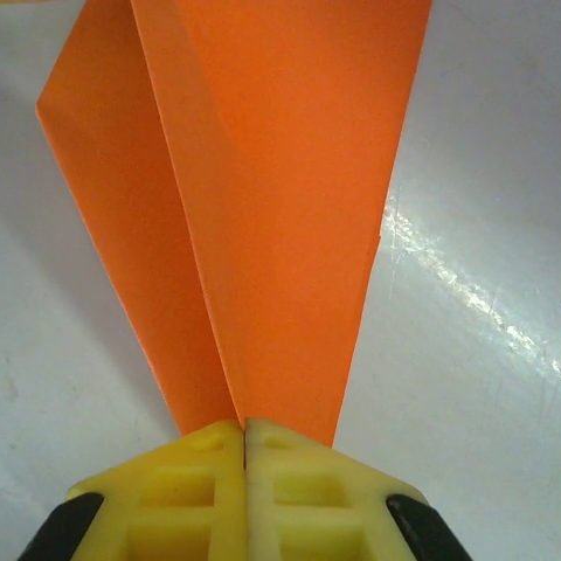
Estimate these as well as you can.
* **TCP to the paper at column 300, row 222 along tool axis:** 4.3 cm
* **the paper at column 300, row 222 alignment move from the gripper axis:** right by 1.4 cm and up by 3.3 cm
